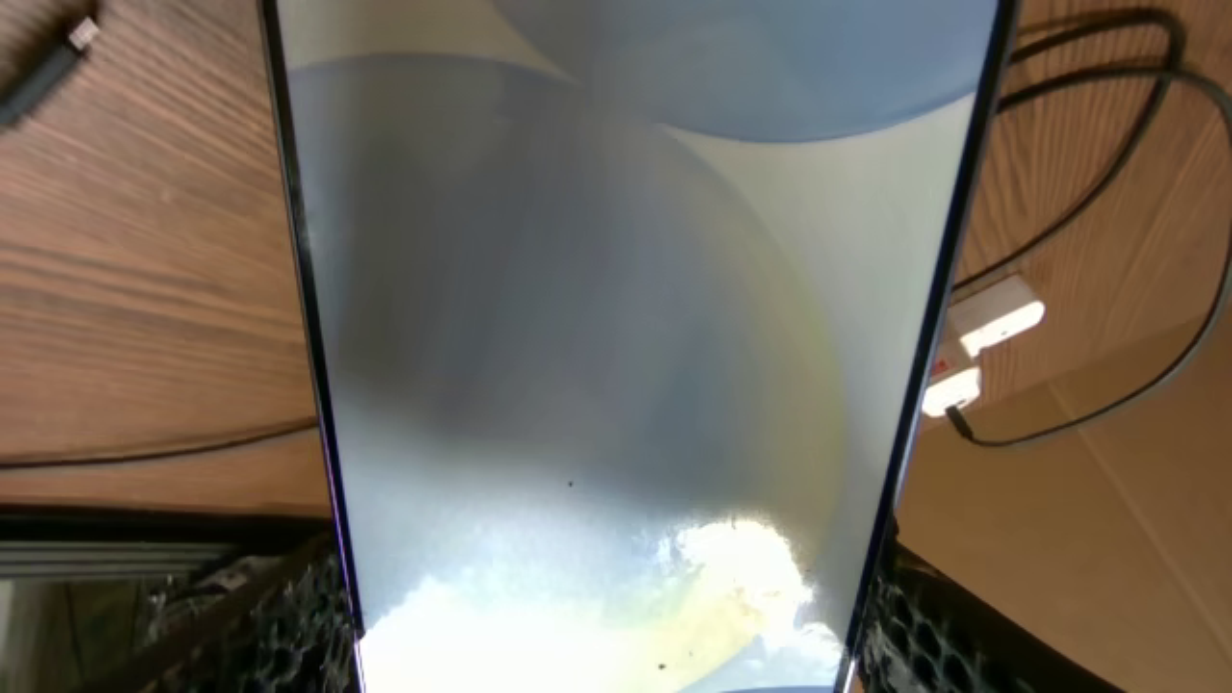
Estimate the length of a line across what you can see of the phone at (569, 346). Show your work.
Real span ≈ 7.4 cm
Edge pixels: (310, 346), (932, 346)
Span in the image = 932 - 310 = 622 px
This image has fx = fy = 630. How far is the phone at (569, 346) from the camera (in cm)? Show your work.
Depth = focal length × real span / span in the image = 630 × 7.4 / 622 = 7.5 cm
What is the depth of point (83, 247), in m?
0.19
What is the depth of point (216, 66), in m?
0.15
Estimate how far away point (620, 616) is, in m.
0.09
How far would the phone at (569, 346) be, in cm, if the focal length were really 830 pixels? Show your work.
Depth = focal length × real span / span in the image = 830 × 7.4 / 622 = 9.9 cm
